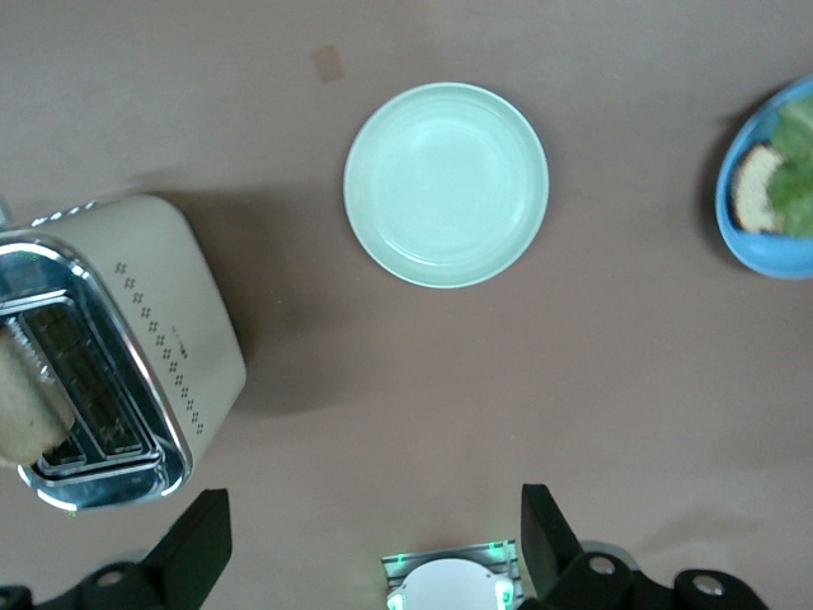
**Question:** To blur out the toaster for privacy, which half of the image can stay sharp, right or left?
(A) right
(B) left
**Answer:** (A)

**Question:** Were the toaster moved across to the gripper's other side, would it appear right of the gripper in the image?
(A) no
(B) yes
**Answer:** (B)

